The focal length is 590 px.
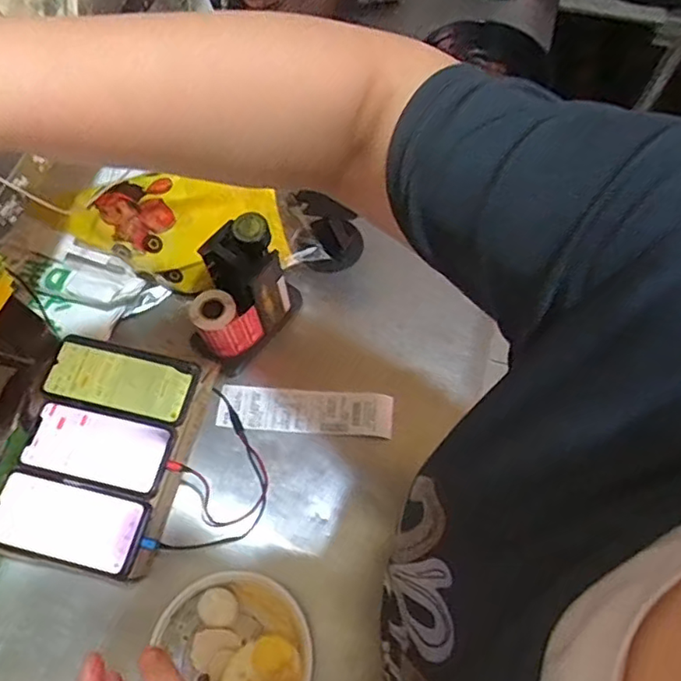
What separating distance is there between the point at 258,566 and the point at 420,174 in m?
0.531

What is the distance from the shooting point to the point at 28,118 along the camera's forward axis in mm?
248

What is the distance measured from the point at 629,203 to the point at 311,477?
513mm

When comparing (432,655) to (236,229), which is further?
(236,229)

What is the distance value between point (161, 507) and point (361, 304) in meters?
0.362

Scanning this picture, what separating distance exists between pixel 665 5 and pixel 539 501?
1185 millimetres

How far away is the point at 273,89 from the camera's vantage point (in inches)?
10.87

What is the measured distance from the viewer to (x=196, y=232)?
2.349 feet

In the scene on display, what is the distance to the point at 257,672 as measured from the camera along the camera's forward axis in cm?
56.5

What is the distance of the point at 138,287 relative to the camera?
0.773 m

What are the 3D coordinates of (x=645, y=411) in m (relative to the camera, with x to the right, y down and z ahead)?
(0.128, 0.030, 0.247)

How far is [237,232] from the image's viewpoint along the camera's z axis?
0.636 meters

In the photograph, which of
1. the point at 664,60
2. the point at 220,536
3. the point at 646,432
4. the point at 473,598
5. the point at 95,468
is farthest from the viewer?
the point at 664,60

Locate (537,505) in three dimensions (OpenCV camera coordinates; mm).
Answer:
(98, 82, 292)

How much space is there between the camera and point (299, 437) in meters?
0.707

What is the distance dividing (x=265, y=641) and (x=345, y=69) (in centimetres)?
52.6

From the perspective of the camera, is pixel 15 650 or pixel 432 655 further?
pixel 15 650

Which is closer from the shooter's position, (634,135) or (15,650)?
(634,135)

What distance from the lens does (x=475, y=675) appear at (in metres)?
0.309

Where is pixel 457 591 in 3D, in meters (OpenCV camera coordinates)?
(0.067, 0.142, 0.334)

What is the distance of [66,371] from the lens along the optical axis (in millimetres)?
644

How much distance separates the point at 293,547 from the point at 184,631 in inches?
5.65

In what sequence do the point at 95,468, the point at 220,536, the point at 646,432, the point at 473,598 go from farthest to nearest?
1. the point at 220,536
2. the point at 95,468
3. the point at 473,598
4. the point at 646,432
